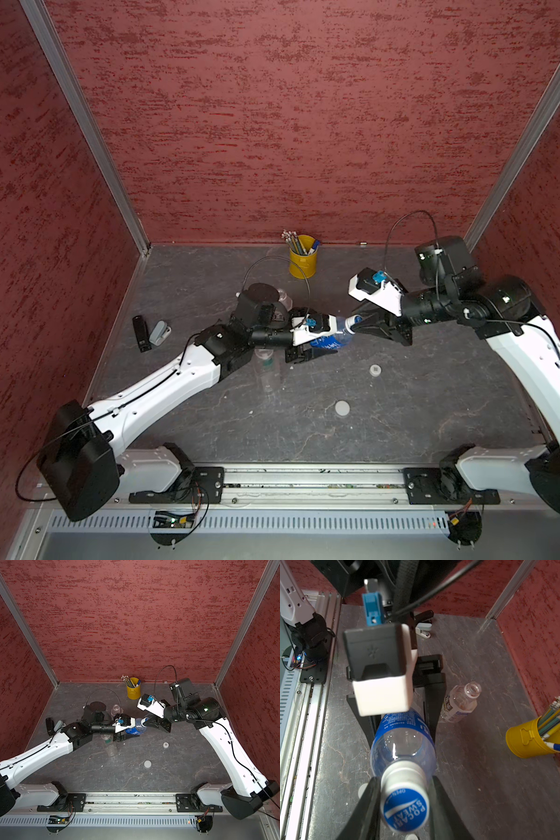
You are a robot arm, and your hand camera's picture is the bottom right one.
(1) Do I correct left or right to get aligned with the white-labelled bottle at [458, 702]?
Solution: right
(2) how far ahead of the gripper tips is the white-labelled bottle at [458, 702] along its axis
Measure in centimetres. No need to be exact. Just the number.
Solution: 23
